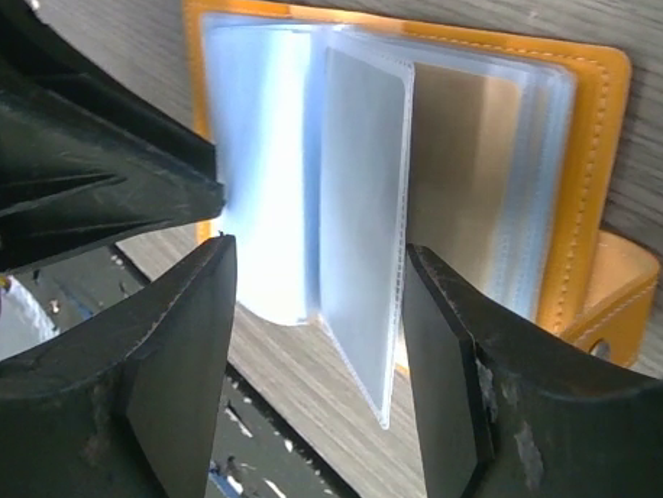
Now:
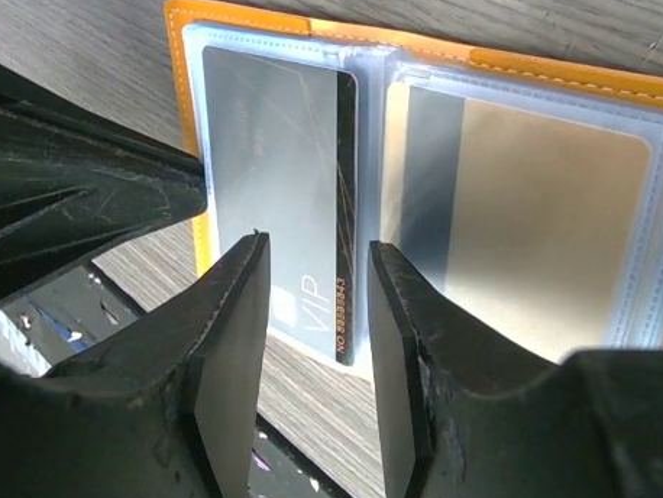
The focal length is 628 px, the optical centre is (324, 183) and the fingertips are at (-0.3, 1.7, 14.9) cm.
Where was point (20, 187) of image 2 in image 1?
[62, 165]
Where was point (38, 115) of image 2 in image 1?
[87, 99]
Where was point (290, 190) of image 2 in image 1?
[273, 158]
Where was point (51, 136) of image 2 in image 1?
[94, 124]
